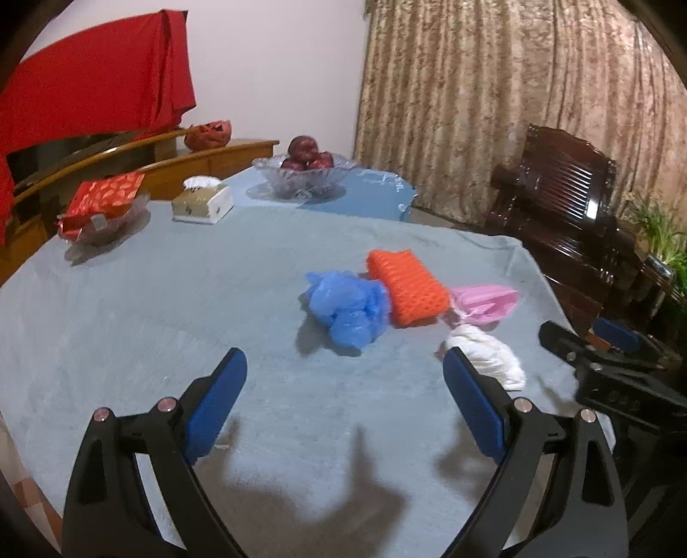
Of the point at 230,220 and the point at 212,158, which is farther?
the point at 212,158

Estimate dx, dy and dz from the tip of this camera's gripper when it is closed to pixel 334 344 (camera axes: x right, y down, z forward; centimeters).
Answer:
(-1.0, 2.6, 11.8)

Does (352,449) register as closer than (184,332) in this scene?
Yes

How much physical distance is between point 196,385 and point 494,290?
30.0 cm

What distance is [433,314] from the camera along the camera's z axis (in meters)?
0.264

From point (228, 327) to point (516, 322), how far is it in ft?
1.123

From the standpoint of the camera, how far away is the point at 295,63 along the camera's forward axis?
4.634 feet

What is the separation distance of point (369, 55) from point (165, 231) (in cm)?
250.9

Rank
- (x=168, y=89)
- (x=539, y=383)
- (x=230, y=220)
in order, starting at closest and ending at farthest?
(x=539, y=383) → (x=230, y=220) → (x=168, y=89)

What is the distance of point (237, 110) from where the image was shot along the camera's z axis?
51.59 inches

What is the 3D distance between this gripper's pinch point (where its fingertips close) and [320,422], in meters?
0.091

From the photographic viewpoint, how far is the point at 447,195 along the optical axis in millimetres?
2016

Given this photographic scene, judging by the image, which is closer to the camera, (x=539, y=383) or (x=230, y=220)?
(x=539, y=383)

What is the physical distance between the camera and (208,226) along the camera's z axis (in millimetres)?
450

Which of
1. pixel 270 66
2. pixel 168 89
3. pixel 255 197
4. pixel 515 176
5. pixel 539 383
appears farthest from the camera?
pixel 270 66

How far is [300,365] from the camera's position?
0.225m

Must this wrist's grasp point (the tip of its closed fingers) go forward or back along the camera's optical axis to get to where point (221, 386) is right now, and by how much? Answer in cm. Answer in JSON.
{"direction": "back", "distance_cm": 4.6}

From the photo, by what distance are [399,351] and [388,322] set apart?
0.040 m

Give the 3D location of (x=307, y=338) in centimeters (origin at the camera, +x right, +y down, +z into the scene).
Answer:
(-3.8, 5.6, 25.3)

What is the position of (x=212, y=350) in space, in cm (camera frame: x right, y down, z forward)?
(-12.8, 6.7, 22.6)

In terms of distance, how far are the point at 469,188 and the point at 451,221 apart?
0.320m

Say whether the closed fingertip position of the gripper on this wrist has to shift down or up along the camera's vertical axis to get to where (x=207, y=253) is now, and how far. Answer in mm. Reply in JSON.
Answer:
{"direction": "up", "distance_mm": 79}

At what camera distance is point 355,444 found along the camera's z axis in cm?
16.7

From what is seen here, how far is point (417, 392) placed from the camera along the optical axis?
207mm

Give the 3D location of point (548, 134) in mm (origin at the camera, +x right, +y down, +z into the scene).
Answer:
(1343, -969, 1148)

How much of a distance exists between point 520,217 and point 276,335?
4.973ft

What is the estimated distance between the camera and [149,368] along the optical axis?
0.194m
